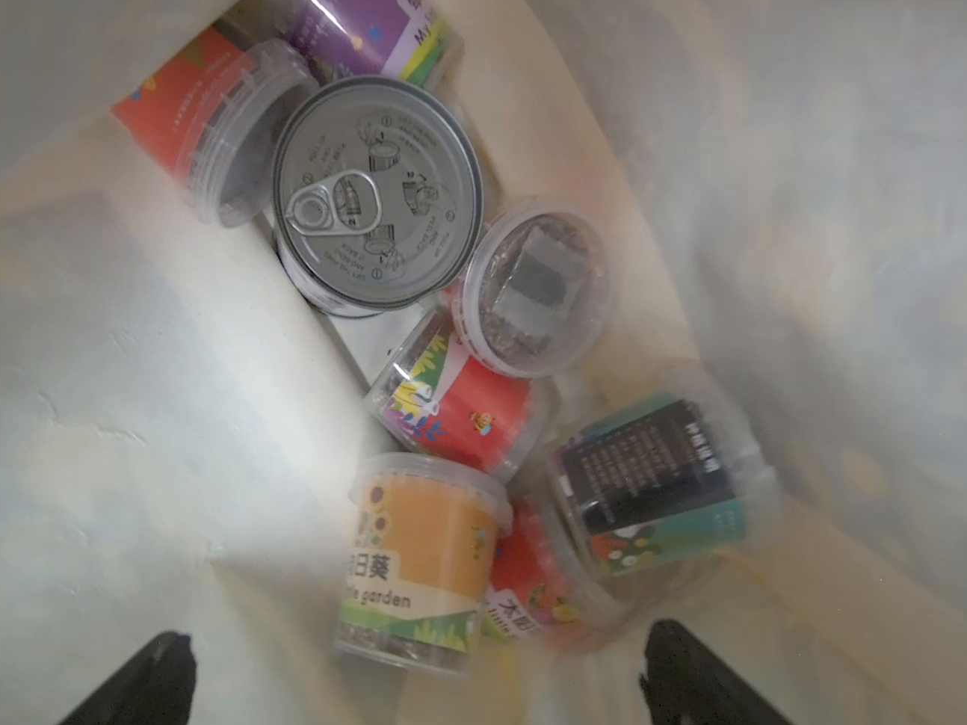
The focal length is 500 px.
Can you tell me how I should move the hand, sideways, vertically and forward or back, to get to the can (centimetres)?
left by 1.7 / up by 6.1 / forward by 12.5
